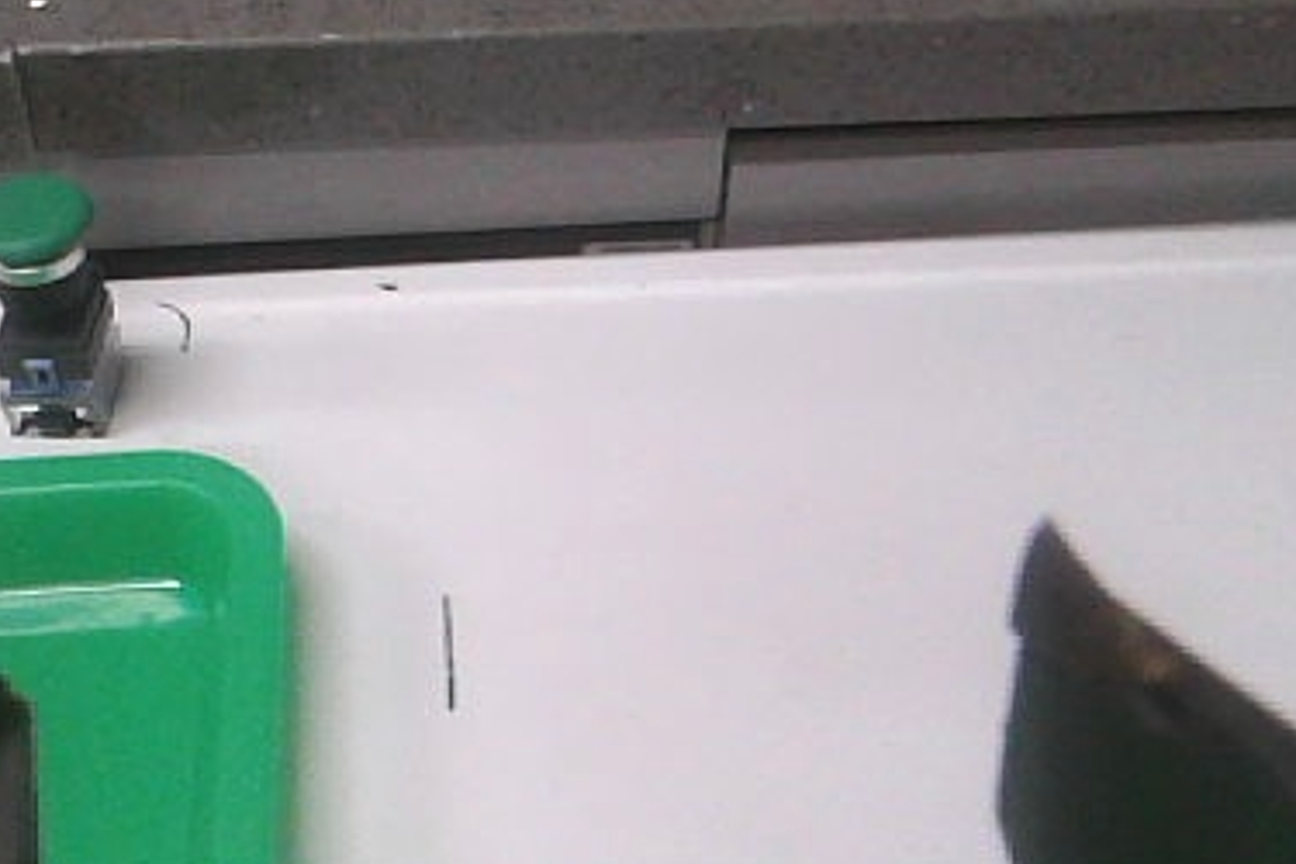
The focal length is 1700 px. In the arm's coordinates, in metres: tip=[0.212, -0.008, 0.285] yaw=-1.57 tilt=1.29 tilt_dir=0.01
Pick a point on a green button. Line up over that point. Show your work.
Green button: at (22, 219)
Going straight down, the gripper lands: below the image
Error right in the image ≈ -0.144 m
Error up in the image ≈ 0.328 m
Image right, in the arm's axes = (cos(yaw), sin(yaw)) = (cos(-1.57), sin(-1.57)) = (0.001, -1.000)
Image up, in the arm's axes = (-sin(yaw), cos(yaw)) = (1.000, 0.001)
Move = error right · image right + error up · image up = -0.144 · (0.001, -1.000) + 0.328 · (1.000, 0.001) = (0.328, 0.144) m
Goal = tip + move = (0.212, -0.008) + (0.328, 0.144) = (0.540, 0.136) m
Distance to move = √(0.328² + 0.144²) = 0.358 m
Lined up before the move (within 0.02 m)? 0.358 ≥ 0.02, so no
